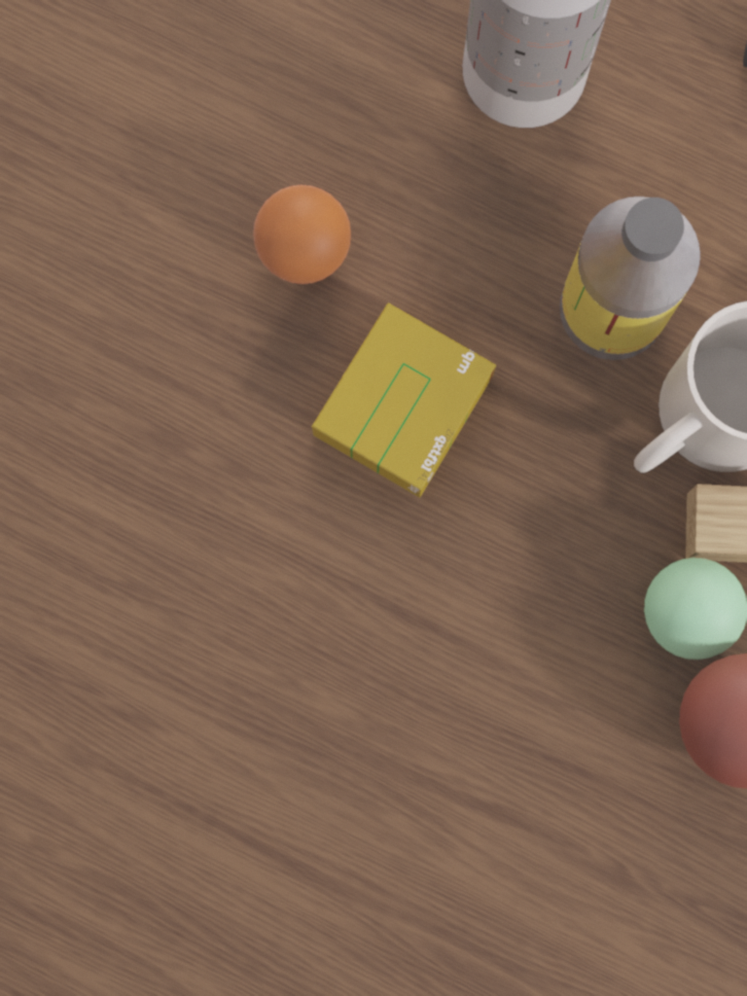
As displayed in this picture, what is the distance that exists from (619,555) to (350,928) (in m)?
0.26

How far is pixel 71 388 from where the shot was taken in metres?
1.01

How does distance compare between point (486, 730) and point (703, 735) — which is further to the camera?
point (486, 730)

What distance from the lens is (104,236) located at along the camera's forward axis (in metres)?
1.02

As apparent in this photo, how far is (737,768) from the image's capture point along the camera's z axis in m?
0.91

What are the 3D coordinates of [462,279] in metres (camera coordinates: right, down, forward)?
(0.053, -0.130, 1.017)

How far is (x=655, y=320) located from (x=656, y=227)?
78 millimetres

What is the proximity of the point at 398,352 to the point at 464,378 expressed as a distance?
0.135 ft

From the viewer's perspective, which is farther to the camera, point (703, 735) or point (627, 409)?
point (627, 409)

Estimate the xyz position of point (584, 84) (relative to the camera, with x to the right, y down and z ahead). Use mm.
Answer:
(126, -248, 1020)

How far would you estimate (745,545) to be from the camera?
0.96 m

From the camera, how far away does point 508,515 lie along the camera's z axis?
99.4 centimetres

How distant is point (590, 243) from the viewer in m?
0.90

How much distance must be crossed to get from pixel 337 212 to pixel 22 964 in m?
0.46

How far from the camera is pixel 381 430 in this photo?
0.97 metres

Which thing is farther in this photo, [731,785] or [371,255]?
[371,255]

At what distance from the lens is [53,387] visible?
1.01 m

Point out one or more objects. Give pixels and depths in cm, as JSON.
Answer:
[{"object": "mug", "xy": [715, 391], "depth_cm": 100.2}, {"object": "box", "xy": [403, 400], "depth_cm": 97.7}]
